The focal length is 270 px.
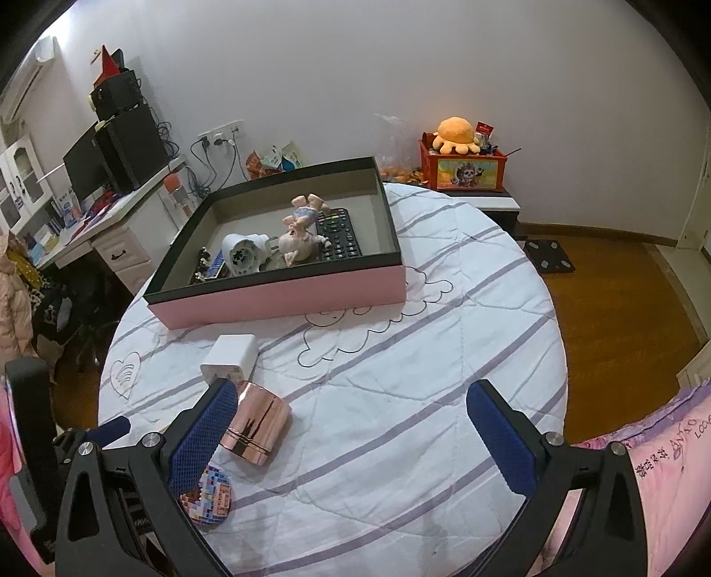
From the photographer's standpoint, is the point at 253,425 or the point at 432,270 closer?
the point at 253,425

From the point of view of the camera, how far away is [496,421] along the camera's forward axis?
0.261ft

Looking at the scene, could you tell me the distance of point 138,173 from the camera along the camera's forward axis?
32.38 inches

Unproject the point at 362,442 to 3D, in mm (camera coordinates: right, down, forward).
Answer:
(9, 99, 179)

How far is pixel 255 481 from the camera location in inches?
6.57

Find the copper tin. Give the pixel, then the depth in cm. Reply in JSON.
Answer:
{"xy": [257, 424], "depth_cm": 16.7}

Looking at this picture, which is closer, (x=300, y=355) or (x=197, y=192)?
(x=300, y=355)

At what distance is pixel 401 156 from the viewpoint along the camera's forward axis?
1.032m

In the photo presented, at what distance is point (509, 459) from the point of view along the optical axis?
6.7cm

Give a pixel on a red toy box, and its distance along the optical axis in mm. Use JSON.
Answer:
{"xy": [466, 169], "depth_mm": 896}

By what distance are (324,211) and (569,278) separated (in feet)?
4.670

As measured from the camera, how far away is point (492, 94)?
79.8 centimetres

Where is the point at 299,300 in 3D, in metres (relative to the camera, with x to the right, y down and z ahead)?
(-0.047, -0.004, 0.254)

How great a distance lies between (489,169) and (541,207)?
61.8cm

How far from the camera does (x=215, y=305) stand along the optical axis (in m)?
0.257

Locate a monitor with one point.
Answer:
(86, 164)

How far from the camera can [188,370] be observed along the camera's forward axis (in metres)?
0.241

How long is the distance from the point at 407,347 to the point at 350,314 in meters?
0.065

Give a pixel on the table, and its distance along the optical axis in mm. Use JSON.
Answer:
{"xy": [421, 377], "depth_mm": 204}

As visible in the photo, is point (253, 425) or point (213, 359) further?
point (213, 359)

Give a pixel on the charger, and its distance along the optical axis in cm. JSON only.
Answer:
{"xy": [231, 357], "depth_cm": 21.0}

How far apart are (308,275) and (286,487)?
172mm
